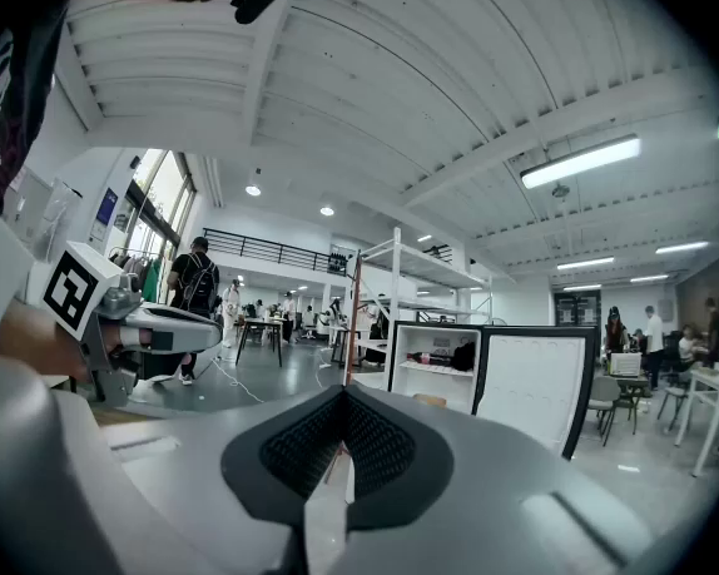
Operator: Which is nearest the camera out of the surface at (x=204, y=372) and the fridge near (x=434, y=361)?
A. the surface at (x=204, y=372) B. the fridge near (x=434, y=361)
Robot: B
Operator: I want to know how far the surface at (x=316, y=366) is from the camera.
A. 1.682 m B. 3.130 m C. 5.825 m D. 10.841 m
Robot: B
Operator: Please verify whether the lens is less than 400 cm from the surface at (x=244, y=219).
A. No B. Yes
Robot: A
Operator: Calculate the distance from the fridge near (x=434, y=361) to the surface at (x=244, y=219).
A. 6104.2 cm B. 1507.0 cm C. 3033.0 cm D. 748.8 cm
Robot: D
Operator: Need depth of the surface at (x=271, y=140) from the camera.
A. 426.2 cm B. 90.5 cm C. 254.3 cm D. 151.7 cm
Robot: D
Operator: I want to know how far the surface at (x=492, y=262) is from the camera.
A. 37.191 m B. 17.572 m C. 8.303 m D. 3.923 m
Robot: D
